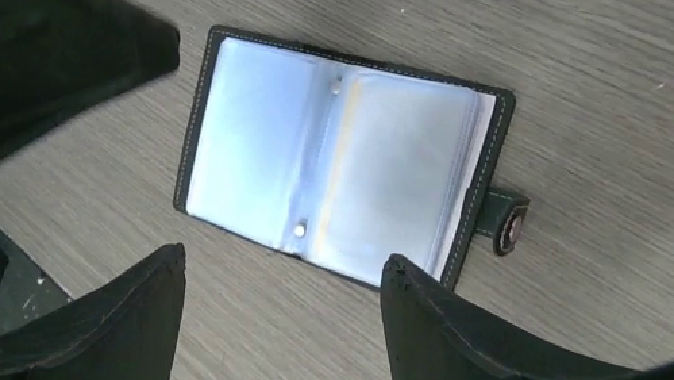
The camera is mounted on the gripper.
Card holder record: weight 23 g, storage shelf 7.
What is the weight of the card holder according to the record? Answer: 23 g
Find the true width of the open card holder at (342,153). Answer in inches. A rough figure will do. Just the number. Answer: 4
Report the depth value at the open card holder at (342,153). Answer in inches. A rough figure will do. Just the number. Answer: 10
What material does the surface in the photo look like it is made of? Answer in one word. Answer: Wood
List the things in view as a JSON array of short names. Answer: ["open card holder with clear sleeves", "wood-grain surface", "dark gripper fingers"]
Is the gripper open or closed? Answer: The gripper is open.
